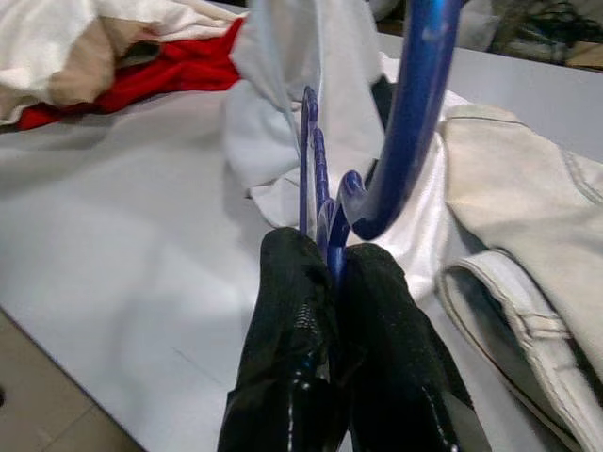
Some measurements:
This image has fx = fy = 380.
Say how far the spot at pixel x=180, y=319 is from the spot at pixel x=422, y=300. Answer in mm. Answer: About 141 mm
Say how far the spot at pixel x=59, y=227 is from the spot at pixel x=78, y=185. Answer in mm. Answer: About 52 mm
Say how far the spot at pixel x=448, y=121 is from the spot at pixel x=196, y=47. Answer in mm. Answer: About 311 mm
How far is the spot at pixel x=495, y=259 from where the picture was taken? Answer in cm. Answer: About 19.7 cm
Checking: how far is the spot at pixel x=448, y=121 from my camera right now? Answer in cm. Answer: About 31.7 cm
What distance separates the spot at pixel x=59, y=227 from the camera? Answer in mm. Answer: About 276 mm
